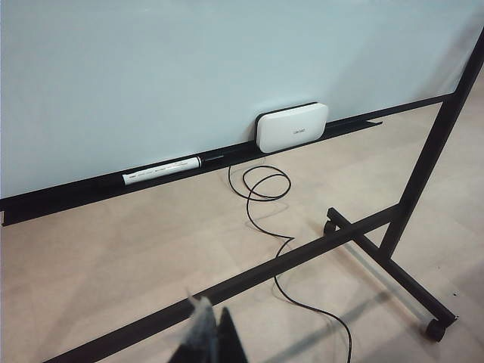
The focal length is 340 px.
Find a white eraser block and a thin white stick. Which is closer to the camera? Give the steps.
White eraser block: at (291, 127), depth ≈ 53.3 cm
Thin white stick: at (161, 169), depth ≈ 47.0 cm
Comparison: 47.0 < 53.3
Answer: thin white stick
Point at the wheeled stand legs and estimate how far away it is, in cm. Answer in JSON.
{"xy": [392, 265], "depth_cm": 110.3}
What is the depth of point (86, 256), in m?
1.207
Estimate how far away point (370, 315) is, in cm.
107.7
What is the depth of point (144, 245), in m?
1.260
